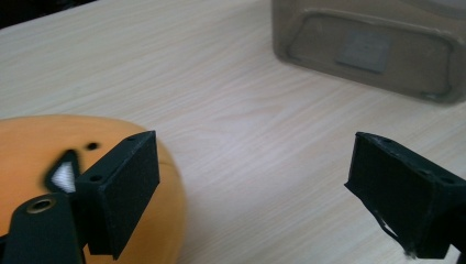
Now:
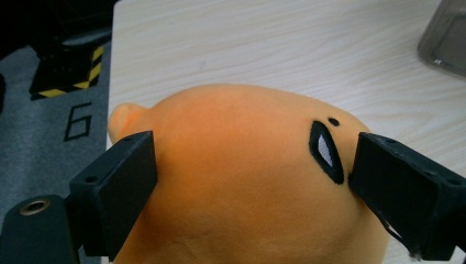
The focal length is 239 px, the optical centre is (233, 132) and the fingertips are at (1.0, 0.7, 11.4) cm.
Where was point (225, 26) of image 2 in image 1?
[104, 48]
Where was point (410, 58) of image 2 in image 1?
[269, 57]
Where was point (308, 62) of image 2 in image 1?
[179, 73]
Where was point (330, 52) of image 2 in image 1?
[200, 60]
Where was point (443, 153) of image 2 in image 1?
[286, 141]
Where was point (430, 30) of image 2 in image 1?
[276, 29]
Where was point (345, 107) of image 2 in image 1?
[207, 112]
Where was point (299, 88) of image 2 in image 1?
[167, 100]
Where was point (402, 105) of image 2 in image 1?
[257, 101]
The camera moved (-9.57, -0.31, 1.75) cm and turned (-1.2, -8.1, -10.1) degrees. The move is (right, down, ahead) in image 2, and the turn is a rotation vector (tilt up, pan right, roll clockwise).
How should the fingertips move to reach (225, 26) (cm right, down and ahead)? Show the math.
Match in image 1: (104, 48)
Lens distortion: small
Corrected for the turn = (104, 48) rotated by (1.2, 8.1, 10.1) degrees = (160, 30)
Shift in x = 160 - 225 = -65 px
Pixels from centre = 160 - 233 = -73 px
Depth = (focal length * move right - pixels from centre * move ahead) / shift = (239 * (-9.57) - (-73) * 1.75) / (-65) = (-2287.23 - (-127.75)) / (-65) = -2159.48 / (-65) = 33.2 cm
Right of the camera = (x - centre x) * depth / focal length = (225 - 233) * 33.2 / 239 = -1.1 cm
Down from the camera = (y - centre y) * depth / focal length = (26 - 132) * 33.2 / 239 = -14.7 cm
From the fingertips = (right, down, depth) - fingertips = (-1.1, -14.7, 33.2) - (1.0, 0.7, 11.4) = (-2.1, -15.4, 21.8) cm
Between the fingers? no
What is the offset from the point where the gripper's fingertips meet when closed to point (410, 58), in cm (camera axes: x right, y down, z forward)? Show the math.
Match in image 1: (269, 57)
Lens distortion: small
Corrected for the turn = (269, 57) rotated by (1.2, 8.1, 10.1) degrees = (319, 60)
Shift in x = 319 - 410 = -91 px
Pixels from centre = 319 - 233 = 86 px
Depth = (focal length * move right - pixels from centre * move ahead) / shift = (239 * (-9.57) - 86 * 1.75) / (-91) = (-2287.23 - 150.5) / (-91) = -2437.73 / (-91) = 26.8 cm
Right of the camera: about 20.1 cm
Down from the camera: about -8.3 cm
From the fingertips = (right, down, depth) - fingertips = (20.1, -8.3, 26.8) - (1.0, 0.7, 11.4) = (19.1, -9.0, 15.4) cm
Between the fingers? no
